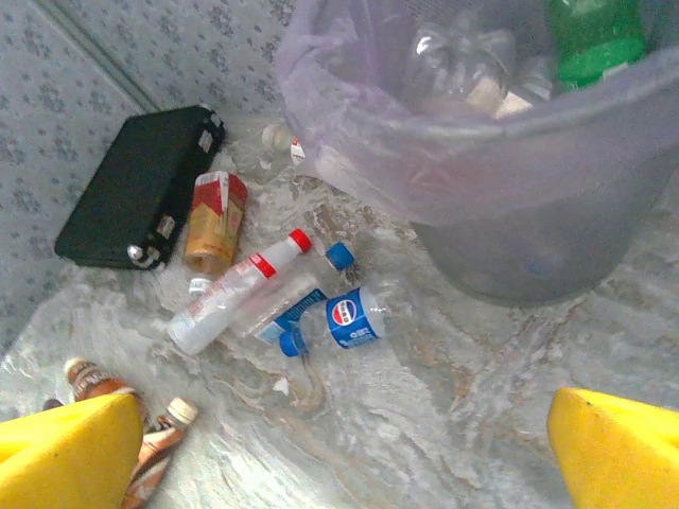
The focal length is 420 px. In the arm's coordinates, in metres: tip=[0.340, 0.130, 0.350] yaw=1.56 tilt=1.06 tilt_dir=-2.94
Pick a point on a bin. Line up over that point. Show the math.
Bin: pixel (524, 204)
Spot straight below the gripper: (483, 492)
Gap right in the image ≈ 0.065 m
Gap up in the image ≈ 0.117 m
Image right, in the arm's axes = (cos(yaw), sin(yaw)) = (cos(1.56), sin(1.56)) = (0.011, 1.000)
Image up, in the arm's axes = (-sin(yaw), cos(yaw)) = (-1.000, 0.011)
Move = gap right × image right + gap up × image up = 0.065 × (0.011, 1.000) + 0.117 × (-1.000, 0.011) = (-0.116, 0.066) m
Target = tip + move = (0.340, 0.130) + (-0.116, 0.066) = (0.224, 0.196) m
Length of the move = √((-0.116)² + 0.066²) = 0.133 m
Lined up to begin with (within 0.02 m)? 0.133 ≥ 0.02, so no
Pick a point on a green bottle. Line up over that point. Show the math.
Green bottle: pixel (597, 34)
Spot straight below the gripper: (483, 492)
Gap right in the image ≈ 0.157 m
Gap up in the image ≈ 0.282 m
Image right, in the arm's axes = (cos(yaw), sin(yaw)) = (cos(1.56), sin(1.56)) = (0.011, 1.000)
Image up, in the arm's axes = (-sin(yaw), cos(yaw)) = (-1.000, 0.011)
Move = gap right × image right + gap up × image up = 0.157 × (0.011, 1.000) + 0.282 × (-1.000, 0.011) = (-0.280, 0.160) m
Target = tip + move = (0.340, 0.130) + (-0.280, 0.160) = (0.060, 0.290) m
Length of the move = √((-0.280)² + 0.160²) = 0.322 m
Lined up to begin with (within 0.02 m)? 0.322 ≥ 0.02, so no
